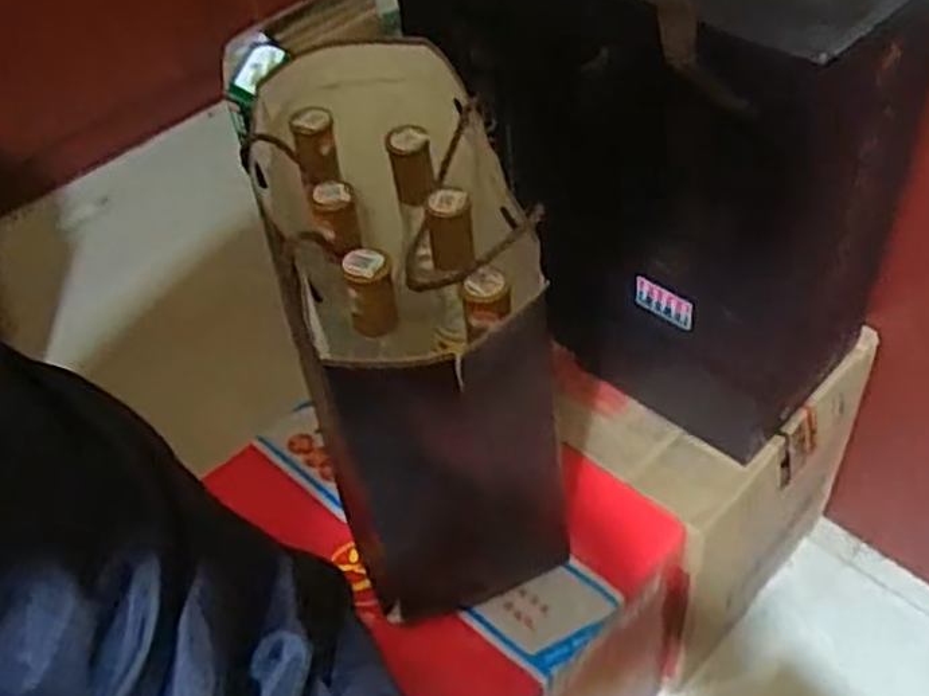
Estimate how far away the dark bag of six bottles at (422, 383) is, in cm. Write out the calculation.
Opposite edges: (349, 43), (504, 594)
Physical span ≈ 39.2 cm
Apparent span = sqrt((504 - 349)^2 + (594 - 43)^2) = 572 px
Focal length ≈ 990 px
Distance from the camera = focal length * physical span / apparent span = 990 * 39.2 / 572 = 67.8 cm
